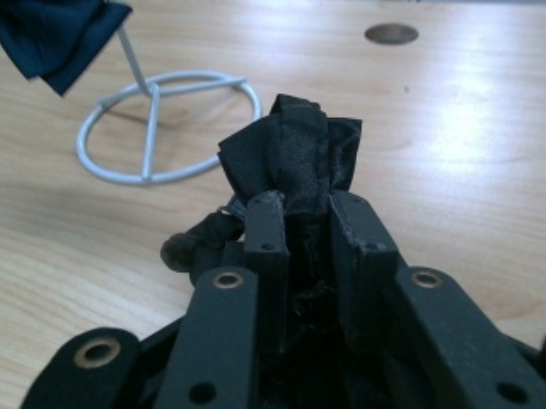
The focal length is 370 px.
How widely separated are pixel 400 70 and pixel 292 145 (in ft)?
0.77

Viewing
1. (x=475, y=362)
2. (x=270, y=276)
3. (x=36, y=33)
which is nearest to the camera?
(x=475, y=362)

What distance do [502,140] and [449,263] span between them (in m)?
0.11

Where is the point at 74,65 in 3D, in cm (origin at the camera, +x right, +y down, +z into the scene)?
(-8.2, -5.8, 15.3)

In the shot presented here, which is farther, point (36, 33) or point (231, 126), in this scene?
point (231, 126)

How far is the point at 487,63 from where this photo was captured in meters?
0.30

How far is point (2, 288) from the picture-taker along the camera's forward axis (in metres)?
0.19

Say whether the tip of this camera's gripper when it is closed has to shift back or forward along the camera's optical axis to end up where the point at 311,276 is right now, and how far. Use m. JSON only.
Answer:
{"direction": "back", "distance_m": 0.017}

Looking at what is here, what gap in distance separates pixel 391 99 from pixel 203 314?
25.2 centimetres

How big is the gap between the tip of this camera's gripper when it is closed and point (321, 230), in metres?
0.01

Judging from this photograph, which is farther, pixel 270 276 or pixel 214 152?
pixel 214 152

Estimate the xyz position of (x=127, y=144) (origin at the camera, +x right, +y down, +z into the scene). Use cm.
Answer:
(-10.5, -4.4, 26.7)

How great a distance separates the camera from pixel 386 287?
0.250ft

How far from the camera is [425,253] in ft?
0.60

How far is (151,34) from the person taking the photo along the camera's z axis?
401mm

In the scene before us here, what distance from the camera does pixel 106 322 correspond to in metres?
0.17

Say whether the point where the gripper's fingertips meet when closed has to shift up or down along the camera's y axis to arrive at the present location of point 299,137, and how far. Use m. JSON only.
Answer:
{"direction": "up", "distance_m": 0.026}

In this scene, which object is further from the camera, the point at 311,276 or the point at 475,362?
the point at 311,276

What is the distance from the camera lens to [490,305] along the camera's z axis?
16.0 centimetres

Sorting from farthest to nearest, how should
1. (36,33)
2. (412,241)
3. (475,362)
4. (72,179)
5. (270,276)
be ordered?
(72,179) → (412,241) → (36,33) → (270,276) → (475,362)

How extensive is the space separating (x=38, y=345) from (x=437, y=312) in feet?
0.58

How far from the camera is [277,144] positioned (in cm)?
11.0

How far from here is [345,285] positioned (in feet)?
0.27

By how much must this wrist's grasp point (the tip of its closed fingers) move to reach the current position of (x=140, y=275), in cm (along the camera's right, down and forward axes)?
(-7.7, 3.0, 7.7)

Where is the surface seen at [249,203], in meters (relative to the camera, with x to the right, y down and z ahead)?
(-0.006, 0.000, 0.096)

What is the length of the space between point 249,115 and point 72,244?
0.482 ft

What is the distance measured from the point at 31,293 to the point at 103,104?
168mm
